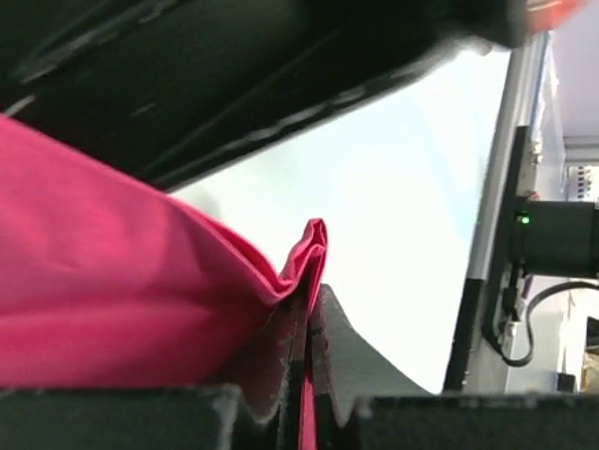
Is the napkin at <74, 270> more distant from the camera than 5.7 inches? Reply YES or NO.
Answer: NO
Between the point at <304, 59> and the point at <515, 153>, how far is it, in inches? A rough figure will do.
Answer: about 16 inches
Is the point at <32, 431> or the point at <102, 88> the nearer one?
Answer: the point at <32, 431>
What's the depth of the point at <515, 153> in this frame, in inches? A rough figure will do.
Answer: about 18 inches
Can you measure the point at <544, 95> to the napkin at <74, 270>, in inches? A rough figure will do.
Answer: about 24 inches
